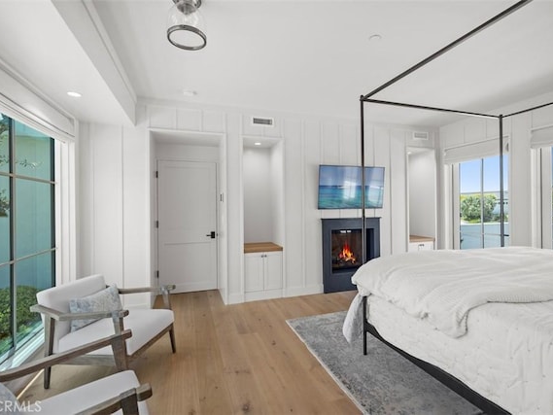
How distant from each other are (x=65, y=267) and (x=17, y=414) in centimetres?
241

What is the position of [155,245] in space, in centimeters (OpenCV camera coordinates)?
(-176, 55, 427)

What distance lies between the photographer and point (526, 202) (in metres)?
3.54

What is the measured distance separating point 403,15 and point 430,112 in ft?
8.23

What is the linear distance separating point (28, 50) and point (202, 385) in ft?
8.20

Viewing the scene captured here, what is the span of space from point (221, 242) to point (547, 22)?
4109mm

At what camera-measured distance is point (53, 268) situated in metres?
3.13

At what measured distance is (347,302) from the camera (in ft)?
12.7

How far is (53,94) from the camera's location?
2.57m

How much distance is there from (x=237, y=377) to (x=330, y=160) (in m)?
3.11

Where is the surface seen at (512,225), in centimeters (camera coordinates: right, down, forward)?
(312, 24, 371)

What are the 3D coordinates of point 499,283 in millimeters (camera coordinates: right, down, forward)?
(1317, 447, 1662)

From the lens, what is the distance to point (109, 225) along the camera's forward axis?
3.50m

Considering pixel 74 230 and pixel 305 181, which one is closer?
pixel 74 230

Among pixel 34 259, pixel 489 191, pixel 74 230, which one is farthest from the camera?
pixel 489 191

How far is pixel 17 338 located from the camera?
242 centimetres

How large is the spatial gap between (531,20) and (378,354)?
2840 mm

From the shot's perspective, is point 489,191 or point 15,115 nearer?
point 15,115

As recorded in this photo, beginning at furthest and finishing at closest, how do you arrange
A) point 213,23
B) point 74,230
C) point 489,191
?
point 489,191 > point 74,230 > point 213,23

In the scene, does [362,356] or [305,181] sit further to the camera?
[305,181]

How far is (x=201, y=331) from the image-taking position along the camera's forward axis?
10.1ft

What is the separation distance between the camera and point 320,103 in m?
3.77

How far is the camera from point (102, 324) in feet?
7.52
